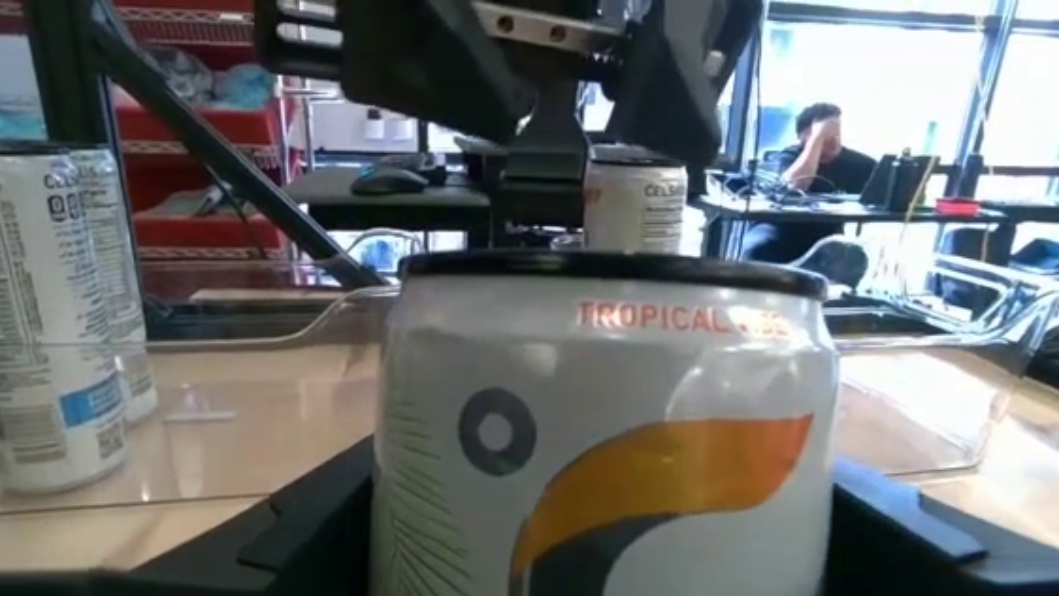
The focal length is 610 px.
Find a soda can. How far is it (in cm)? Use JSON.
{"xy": [93, 159], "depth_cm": 29.9}
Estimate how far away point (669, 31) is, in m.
0.203
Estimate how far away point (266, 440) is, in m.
0.299
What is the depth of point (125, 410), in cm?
29.9
